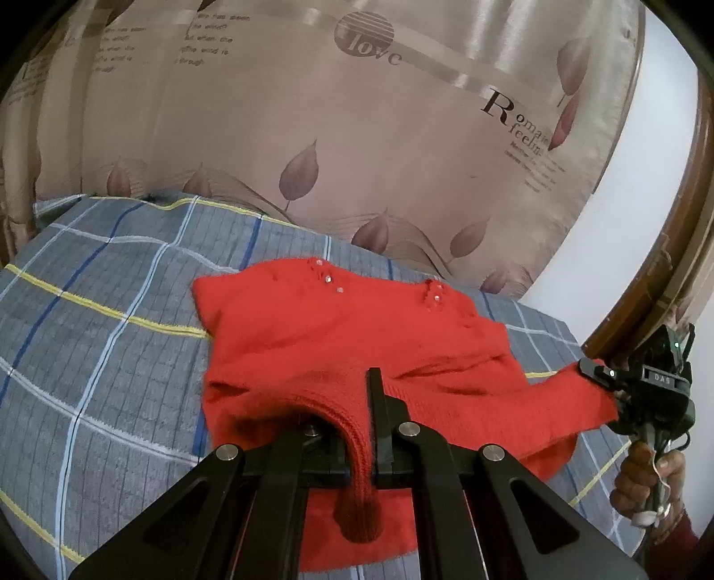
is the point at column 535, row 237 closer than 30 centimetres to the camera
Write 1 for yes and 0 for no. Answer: 0
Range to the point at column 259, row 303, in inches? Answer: Around 9.3 inches.
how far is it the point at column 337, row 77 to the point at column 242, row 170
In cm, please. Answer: Around 18.6 centimetres.
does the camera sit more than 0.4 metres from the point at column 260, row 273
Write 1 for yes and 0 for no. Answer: 0
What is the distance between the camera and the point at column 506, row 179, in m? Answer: Around 0.341 metres.
